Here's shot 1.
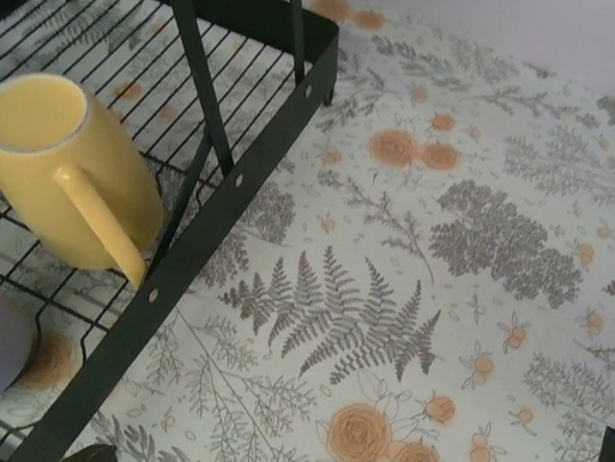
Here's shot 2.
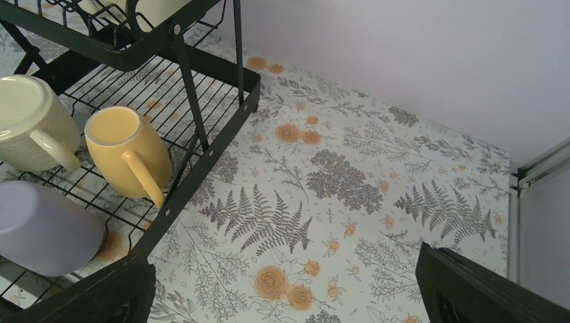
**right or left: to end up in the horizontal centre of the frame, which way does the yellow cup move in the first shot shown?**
right

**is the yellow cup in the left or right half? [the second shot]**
left

